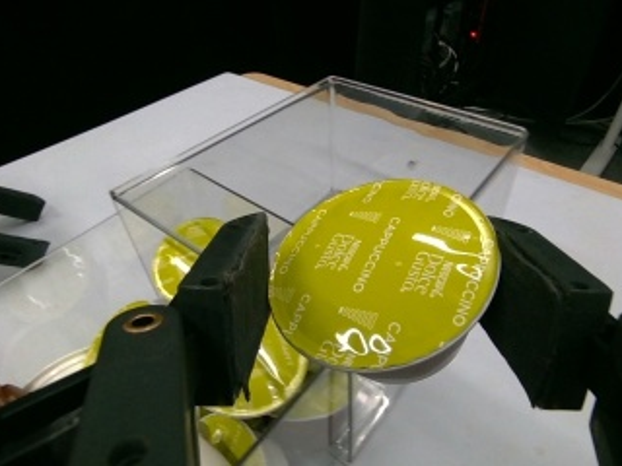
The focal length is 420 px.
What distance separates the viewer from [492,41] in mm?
1713

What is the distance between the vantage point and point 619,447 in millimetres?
61

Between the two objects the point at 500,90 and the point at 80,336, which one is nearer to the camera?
the point at 80,336

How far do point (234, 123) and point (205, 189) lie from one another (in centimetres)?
30.1

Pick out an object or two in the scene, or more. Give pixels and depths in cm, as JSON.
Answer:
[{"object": "box", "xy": [335, 156], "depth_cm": 37.1}]

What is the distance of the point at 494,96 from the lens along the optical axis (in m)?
1.72

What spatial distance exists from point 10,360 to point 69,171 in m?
0.23

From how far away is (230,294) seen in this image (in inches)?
2.84

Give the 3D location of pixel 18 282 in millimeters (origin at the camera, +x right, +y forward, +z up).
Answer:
(-225, 338, -38)

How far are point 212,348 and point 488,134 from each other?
9.44 inches

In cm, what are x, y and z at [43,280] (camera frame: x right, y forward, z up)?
(-20.7, 33.9, -3.7)

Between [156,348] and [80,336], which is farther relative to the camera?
[80,336]

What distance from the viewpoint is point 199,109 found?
55.1 centimetres

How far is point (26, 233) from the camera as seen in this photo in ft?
1.26

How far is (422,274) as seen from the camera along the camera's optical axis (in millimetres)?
87

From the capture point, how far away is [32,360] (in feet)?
0.93

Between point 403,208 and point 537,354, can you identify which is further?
point 403,208

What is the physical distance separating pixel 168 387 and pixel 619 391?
0.220 ft
